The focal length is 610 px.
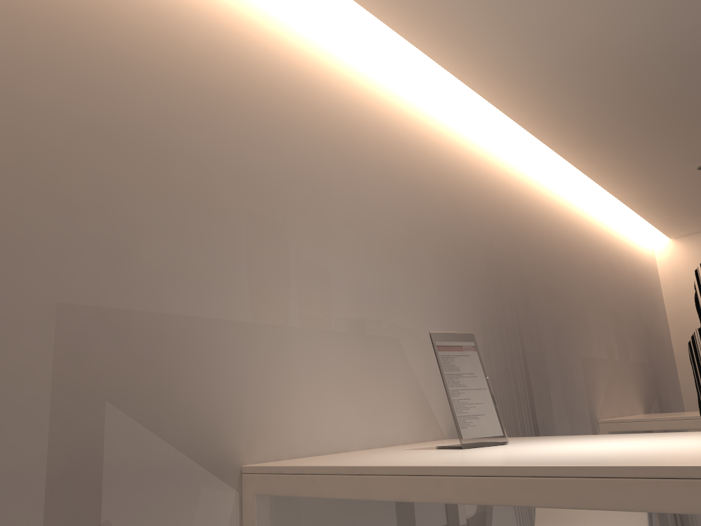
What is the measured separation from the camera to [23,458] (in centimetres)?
115

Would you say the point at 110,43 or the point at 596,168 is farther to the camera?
the point at 596,168

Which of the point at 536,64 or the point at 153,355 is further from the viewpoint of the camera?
the point at 536,64

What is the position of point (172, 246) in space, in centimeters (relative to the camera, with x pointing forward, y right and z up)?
(151, -44, 4)

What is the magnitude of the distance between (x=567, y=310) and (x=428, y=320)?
1.54 meters

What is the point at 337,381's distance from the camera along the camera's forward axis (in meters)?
1.88

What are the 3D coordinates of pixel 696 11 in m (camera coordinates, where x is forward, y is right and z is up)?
(2.30, 1.31, 0.95)

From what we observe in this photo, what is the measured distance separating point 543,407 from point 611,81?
158 cm

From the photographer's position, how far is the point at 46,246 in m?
1.26

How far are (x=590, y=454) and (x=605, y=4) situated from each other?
173cm

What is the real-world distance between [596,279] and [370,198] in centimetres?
250

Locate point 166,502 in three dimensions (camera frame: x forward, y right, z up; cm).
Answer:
(136, -41, -53)

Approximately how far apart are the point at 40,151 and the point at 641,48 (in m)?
2.33

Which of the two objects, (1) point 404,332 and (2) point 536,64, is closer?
(1) point 404,332

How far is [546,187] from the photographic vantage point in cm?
372

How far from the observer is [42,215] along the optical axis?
1.27 m

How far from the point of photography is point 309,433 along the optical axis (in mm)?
1739

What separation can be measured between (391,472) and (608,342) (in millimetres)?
3224

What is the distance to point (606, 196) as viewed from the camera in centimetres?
475

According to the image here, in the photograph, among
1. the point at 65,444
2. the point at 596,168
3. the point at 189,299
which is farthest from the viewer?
the point at 596,168

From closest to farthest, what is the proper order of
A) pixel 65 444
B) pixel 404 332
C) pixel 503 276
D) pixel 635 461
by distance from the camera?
pixel 635 461
pixel 65 444
pixel 404 332
pixel 503 276

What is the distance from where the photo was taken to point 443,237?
8.48 feet

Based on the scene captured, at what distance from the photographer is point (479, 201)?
294cm
